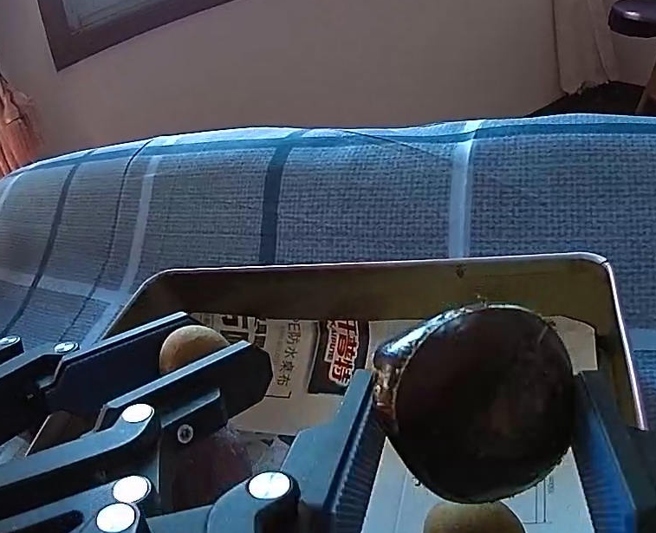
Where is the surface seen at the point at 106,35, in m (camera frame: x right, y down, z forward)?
(-0.555, -0.518, 1.097)

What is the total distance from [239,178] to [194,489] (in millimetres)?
193

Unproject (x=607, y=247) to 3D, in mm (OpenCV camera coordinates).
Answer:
(117, -8, 202)

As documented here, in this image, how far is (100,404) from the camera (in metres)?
0.15

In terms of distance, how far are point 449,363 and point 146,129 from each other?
1.29m

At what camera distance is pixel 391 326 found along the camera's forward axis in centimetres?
22.5

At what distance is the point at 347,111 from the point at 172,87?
560mm

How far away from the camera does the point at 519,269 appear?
0.19 metres

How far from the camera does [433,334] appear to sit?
0.10 meters

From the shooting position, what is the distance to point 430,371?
0.10 m

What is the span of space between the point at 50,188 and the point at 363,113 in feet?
4.33

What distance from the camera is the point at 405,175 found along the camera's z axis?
0.839 feet

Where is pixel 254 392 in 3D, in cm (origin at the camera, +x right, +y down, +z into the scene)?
(-2.2, 3.6, 15.1)

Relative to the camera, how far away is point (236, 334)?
0.818ft

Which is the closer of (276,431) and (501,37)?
(276,431)

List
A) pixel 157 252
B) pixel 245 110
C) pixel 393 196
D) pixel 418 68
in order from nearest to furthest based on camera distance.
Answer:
1. pixel 393 196
2. pixel 157 252
3. pixel 245 110
4. pixel 418 68

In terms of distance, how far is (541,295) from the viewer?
19.2 centimetres

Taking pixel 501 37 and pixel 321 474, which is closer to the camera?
pixel 321 474

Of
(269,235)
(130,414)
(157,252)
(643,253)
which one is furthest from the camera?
(157,252)

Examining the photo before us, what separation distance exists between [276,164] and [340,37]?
1.32 m

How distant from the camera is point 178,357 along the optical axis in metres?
0.15

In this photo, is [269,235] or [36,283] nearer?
[269,235]

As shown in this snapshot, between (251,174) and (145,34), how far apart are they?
107.2 cm
